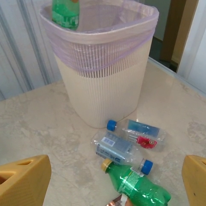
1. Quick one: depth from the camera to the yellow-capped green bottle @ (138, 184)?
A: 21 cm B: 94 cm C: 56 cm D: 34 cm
D
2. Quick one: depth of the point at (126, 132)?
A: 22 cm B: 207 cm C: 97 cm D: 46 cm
D
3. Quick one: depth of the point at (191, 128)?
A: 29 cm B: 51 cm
B
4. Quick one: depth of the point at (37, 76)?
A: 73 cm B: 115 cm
A
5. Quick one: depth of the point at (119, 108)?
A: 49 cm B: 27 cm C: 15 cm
A
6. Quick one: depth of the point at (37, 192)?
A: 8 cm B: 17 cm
A
